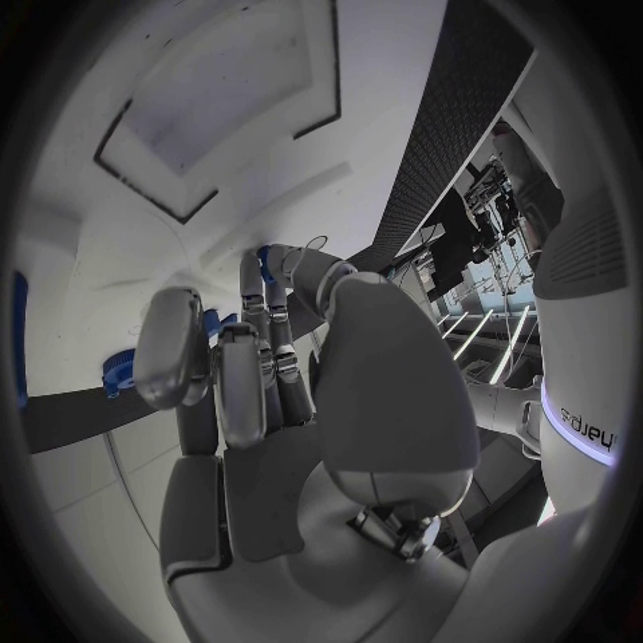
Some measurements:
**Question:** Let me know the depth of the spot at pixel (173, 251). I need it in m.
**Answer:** 0.081 meters

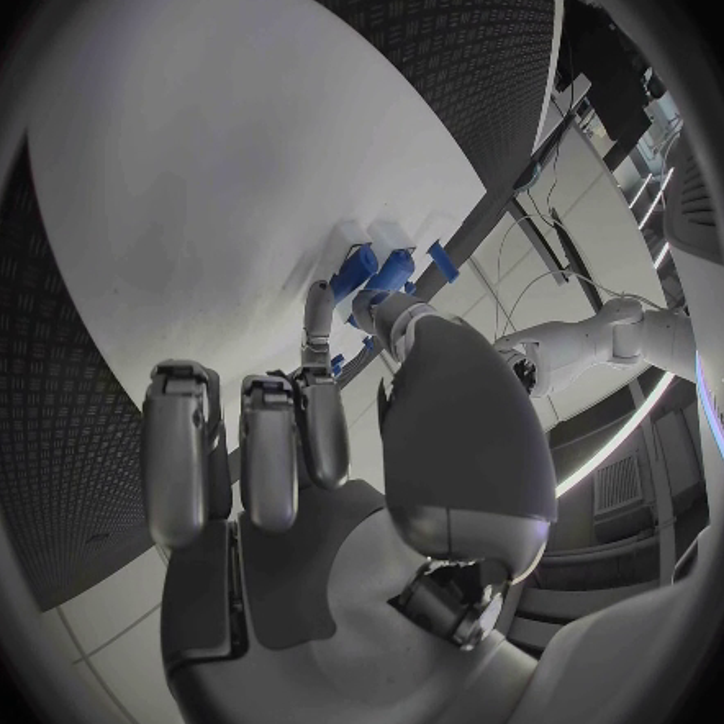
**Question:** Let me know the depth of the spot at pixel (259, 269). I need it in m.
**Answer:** 0.087 meters

